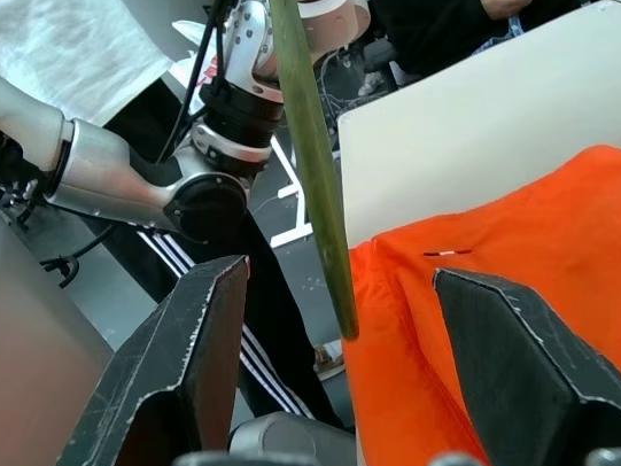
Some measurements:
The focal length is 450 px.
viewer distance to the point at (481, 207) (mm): 356
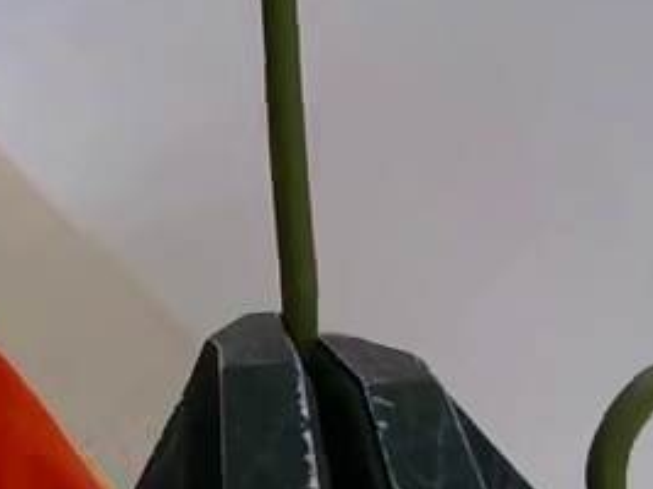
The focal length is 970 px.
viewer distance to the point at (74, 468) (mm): 330
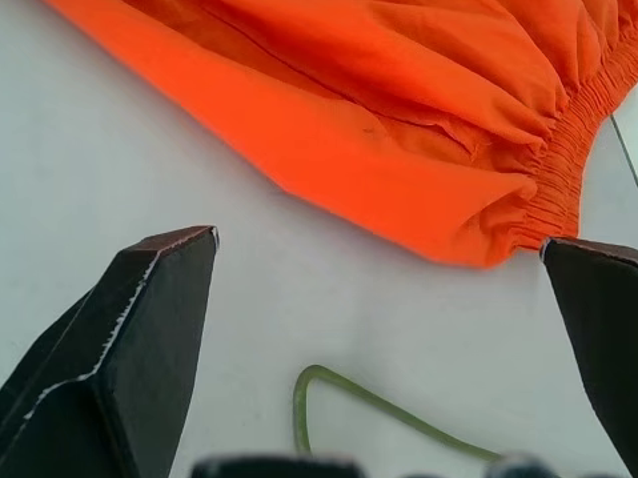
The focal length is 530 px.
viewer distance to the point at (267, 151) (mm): 198
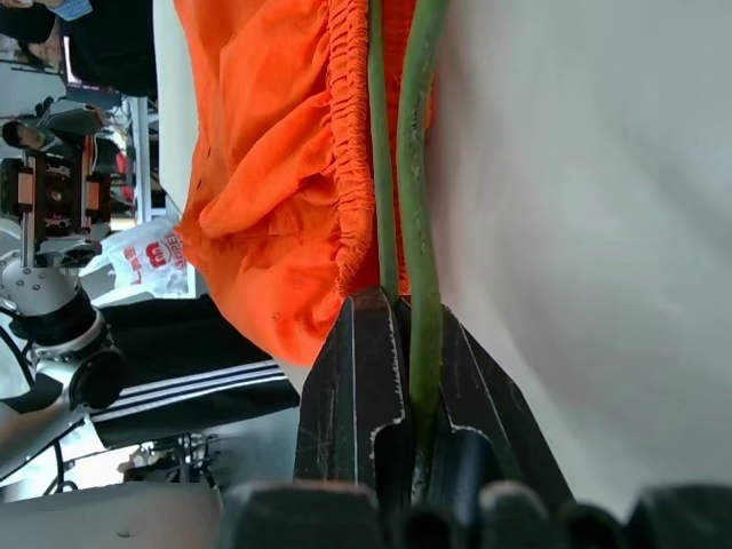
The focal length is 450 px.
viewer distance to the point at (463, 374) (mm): 66
